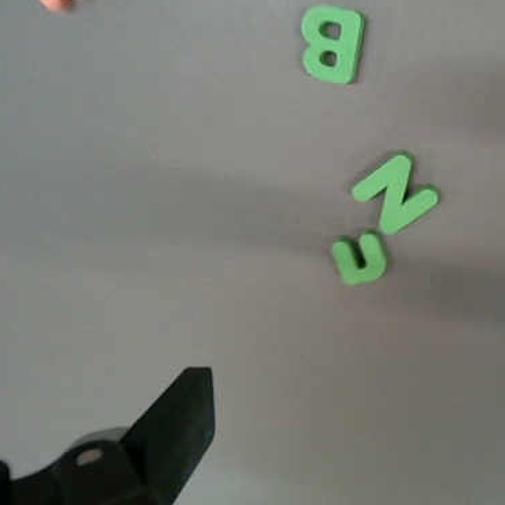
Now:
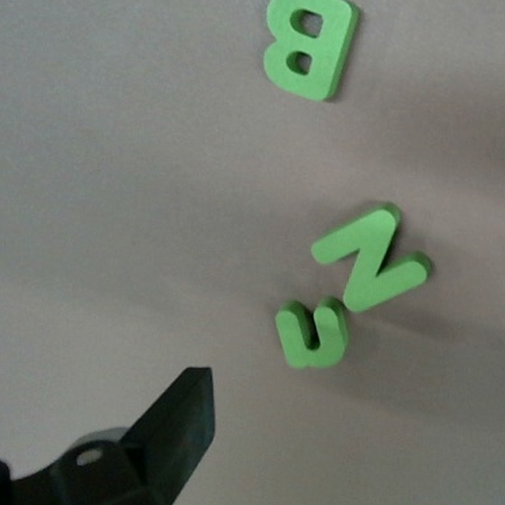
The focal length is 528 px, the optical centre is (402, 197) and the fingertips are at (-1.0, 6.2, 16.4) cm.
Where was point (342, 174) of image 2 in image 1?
[367, 134]
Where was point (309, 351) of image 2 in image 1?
[359, 270]
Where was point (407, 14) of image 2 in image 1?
[399, 14]
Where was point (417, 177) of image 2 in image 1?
[421, 129]
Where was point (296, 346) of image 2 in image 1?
[349, 268]
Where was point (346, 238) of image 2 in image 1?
[376, 179]
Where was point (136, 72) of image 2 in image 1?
[209, 82]
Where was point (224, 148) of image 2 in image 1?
[279, 128]
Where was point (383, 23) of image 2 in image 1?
[382, 23]
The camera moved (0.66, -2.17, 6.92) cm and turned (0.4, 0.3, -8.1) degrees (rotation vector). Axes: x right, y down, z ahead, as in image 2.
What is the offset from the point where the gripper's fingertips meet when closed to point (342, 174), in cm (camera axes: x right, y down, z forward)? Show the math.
Match in image 1: (367, 134)
Lens distortion: small
Without the rotation = (367, 134) rotated by (-0.4, -0.3, 8.1) degrees = (373, 133)
Shift in y = 133 - 174 = -41 px
Pixels from centre = 133 - 197 = -64 px
Depth = (focal length * move down - pixels from centre * move ahead) / shift = (528 * (-2.17) - (-64) * 6.92) / (-41) = (-1145.76 - (-442.88)) / (-41) = -702.88 / (-41) = 17.1 cm
Right of the camera = (x - centre x) * depth / focal length = (342 - 402) * 17.1 / 528 = -1.9 cm
Down from the camera = (y - centre y) * depth / focal length = (174 - 197) * 17.1 / 528 = -0.7 cm
From the fingertips = (right, down, depth) - fingertips = (-1.9, -0.7, 17.1) - (-1.0, 6.2, 16.4) = (-0.9, -6.9, 0.7) cm
If I closed now, would that point be between the fingertips? no
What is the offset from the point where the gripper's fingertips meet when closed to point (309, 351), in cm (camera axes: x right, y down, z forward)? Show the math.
Match in image 1: (359, 270)
Lens distortion: small
Without the rotation = (359, 270) rotated by (-0.4, -0.3, 8.1) degrees = (346, 267)
Shift in y = 267 - 351 = -84 px
Pixels from centre = 267 - 197 = 70 px
Depth = (focal length * move down - pixels from centre * move ahead) / shift = (528 * (-2.17) - 70 * 6.92) / (-84) = (-1145.76 - 484.4) / (-84) = -1630.16 / (-84) = 19.4 cm
Right of the camera = (x - centre x) * depth / focal length = (309 - 402) * 19.4 / 528 = -3.4 cm
Down from the camera = (y - centre y) * depth / focal length = (351 - 197) * 19.4 / 528 = 5.7 cm
From the fingertips = (right, down, depth) - fingertips = (-3.4, 5.7, 19.4) - (-1.0, 6.2, 16.4) = (-2.4, -0.5, 3.0) cm
If I closed now, would that point be between the fingertips? no
